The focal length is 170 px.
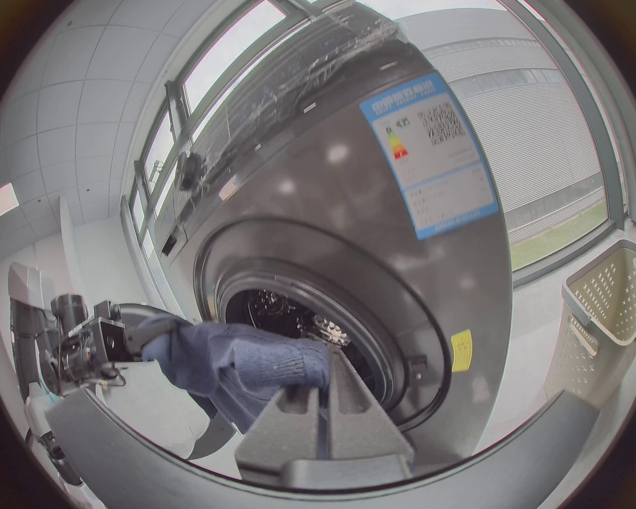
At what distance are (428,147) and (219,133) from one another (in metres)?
0.207

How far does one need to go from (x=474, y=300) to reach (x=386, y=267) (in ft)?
0.264

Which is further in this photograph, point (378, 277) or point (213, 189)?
point (213, 189)

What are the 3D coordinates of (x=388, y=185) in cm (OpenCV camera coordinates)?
(5.1, -5.0, 11.4)

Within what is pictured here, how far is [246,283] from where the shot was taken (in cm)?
22.0

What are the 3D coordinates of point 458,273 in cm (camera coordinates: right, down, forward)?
(10.7, 1.4, 11.0)

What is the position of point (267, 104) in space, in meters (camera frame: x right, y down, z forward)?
(-0.044, -0.132, 0.120)

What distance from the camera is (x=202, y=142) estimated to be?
0.176 m

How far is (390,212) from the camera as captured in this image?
0.393ft

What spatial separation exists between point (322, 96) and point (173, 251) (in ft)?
1.254

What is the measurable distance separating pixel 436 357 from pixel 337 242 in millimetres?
155

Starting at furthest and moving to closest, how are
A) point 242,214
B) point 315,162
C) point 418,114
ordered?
point 242,214, point 315,162, point 418,114

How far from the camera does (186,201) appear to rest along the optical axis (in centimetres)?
21.3

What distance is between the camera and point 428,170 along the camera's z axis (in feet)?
0.326

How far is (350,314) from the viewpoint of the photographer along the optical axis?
0.559 ft

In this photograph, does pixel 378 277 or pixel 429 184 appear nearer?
pixel 429 184

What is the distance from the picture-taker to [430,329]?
13.4 cm

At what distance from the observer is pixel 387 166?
110 millimetres

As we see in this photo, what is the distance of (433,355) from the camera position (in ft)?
0.460

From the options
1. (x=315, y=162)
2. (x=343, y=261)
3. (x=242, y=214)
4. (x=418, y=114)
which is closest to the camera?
(x=418, y=114)

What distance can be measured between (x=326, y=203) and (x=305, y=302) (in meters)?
0.106

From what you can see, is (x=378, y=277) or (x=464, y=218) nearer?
(x=464, y=218)

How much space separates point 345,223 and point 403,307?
91 mm
